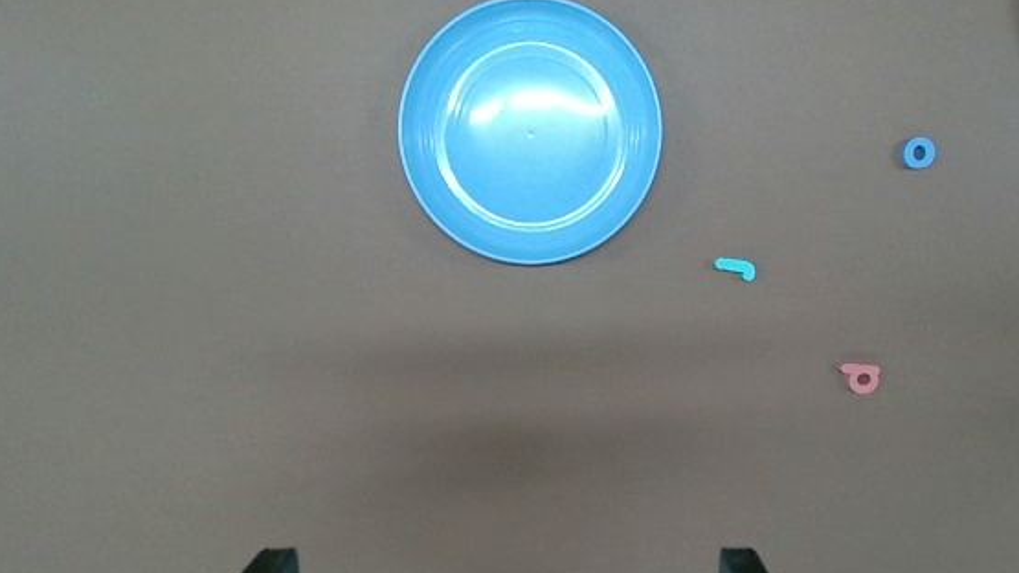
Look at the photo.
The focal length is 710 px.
(1) The blue plate at pixel (527,107) — how wide is it in reality?
Solution: 19.7 cm
(2) Could you estimate how far the blue plate at pixel (527,107) is from the camera?
Solution: 54.9 cm
